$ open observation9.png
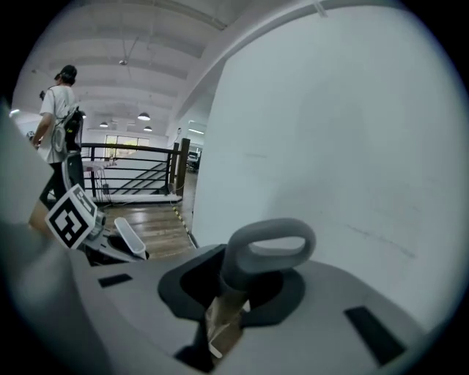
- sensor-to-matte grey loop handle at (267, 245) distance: 44 centimetres
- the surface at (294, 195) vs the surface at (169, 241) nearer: The surface at (294, 195)
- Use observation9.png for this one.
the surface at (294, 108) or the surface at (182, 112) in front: The surface at (294, 108)
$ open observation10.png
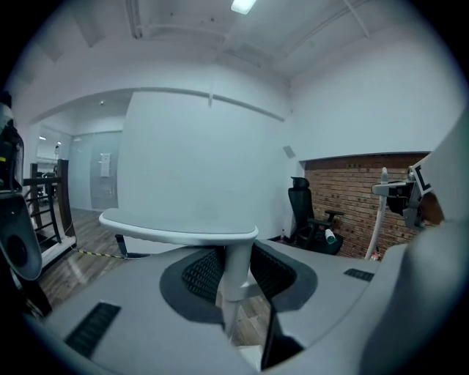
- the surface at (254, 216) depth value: 154 centimetres
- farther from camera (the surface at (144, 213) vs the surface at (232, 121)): The surface at (232, 121)
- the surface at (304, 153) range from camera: 152 centimetres
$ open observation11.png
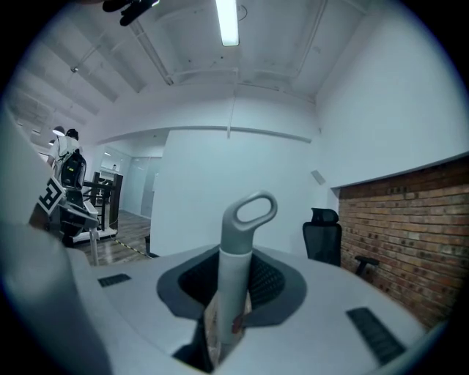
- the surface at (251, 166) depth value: 142 centimetres
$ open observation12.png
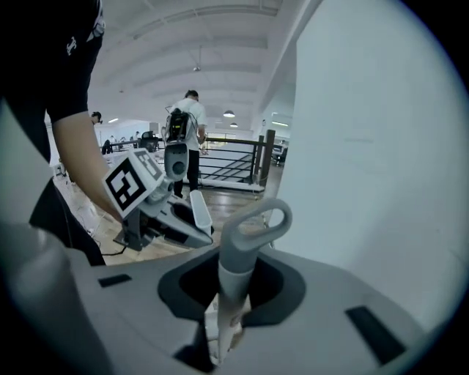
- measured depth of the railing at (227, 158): 221 centimetres
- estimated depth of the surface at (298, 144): 72 centimetres
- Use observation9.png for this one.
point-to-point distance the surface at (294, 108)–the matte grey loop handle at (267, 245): 58 centimetres
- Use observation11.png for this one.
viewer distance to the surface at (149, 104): 165 centimetres
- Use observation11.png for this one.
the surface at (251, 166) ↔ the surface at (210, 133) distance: 79 centimetres
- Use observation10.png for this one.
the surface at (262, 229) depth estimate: 161 centimetres
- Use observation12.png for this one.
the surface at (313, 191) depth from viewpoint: 53 centimetres
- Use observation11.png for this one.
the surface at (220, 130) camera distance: 151 centimetres
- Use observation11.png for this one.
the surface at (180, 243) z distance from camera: 134 centimetres
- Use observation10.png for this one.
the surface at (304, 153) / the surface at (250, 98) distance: 117 centimetres
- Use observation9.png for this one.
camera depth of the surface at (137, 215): 133 centimetres
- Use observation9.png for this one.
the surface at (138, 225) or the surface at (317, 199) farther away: The surface at (138, 225)
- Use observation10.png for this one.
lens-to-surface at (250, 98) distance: 135 centimetres
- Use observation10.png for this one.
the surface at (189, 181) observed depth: 119 centimetres
